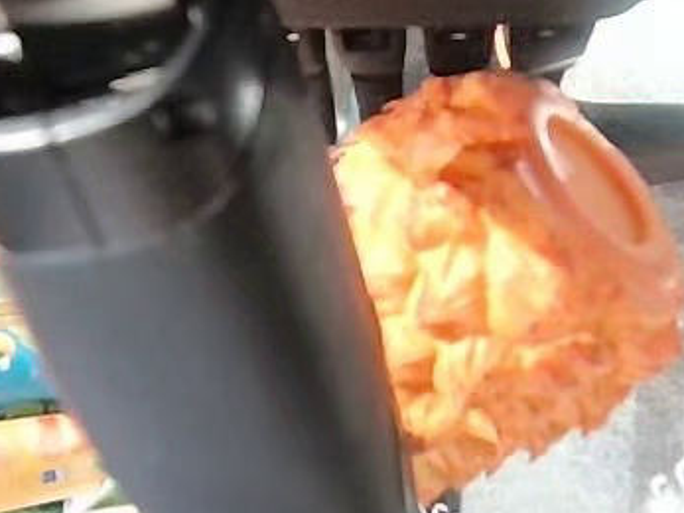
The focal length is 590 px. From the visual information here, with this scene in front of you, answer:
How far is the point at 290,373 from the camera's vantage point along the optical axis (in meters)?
0.066

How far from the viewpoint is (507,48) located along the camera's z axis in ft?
0.366

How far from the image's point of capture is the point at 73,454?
494 millimetres

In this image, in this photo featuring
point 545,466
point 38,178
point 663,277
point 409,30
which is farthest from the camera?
point 545,466

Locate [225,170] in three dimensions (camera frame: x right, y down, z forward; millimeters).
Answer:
(-10, -8, 53)

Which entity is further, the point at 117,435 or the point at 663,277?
the point at 663,277

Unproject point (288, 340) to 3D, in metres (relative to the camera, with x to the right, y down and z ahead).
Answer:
(-0.005, 0.008, 0.064)

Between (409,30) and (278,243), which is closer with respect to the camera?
(278,243)

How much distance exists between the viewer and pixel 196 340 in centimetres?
6.0

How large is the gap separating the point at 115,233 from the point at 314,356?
2.5 centimetres

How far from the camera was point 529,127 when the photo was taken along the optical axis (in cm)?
9.5

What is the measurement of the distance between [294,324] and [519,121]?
2.15 inches

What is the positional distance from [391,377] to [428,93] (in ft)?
0.161

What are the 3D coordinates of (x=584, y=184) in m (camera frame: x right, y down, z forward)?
(0.040, -0.012, 0.095)

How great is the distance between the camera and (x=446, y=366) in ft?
0.305

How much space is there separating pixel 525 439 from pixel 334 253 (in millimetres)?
51

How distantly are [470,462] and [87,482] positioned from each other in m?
0.471

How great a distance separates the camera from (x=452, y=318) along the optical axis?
9.1 centimetres

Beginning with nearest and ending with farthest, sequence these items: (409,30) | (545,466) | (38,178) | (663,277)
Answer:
(38,178) < (663,277) < (409,30) < (545,466)

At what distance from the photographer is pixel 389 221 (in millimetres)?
93

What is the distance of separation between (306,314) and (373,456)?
26 millimetres

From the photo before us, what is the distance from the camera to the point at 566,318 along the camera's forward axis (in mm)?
92

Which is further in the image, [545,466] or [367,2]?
[545,466]
